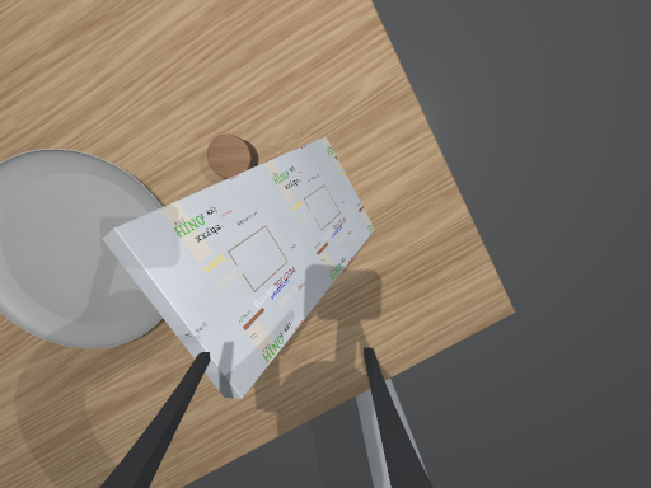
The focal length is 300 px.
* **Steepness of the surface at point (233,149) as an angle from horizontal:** 0°
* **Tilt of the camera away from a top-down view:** 14°
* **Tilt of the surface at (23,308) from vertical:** 64°
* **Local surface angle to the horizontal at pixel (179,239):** 55°
